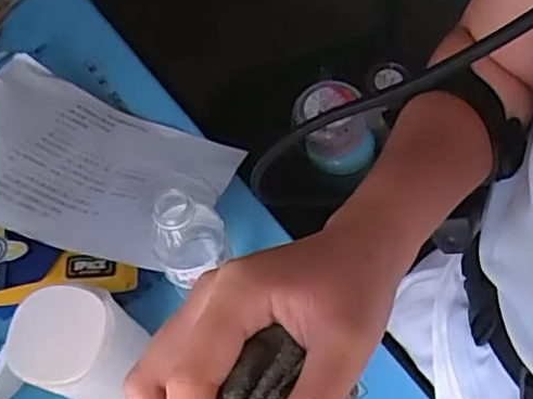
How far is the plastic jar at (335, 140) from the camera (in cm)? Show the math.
Endpoints: (334, 80), (334, 176)
Actual size: about 13.8 cm
Apparent size = 176 - 80 = 96 px
Focal length: about 660 px
Distance from the camera = focal length * actual size / apparent size = 660 * 13.8 / 96 = 94.9 cm
